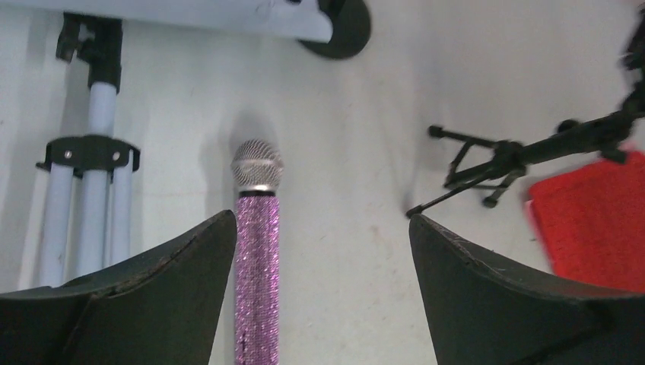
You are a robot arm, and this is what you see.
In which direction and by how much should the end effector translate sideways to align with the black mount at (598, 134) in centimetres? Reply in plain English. 19.9cm right.
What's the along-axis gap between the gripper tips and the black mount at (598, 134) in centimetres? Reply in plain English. 9.3cm from the fingertips.
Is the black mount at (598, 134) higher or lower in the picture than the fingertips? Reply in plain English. The black mount at (598, 134) is higher in the picture.
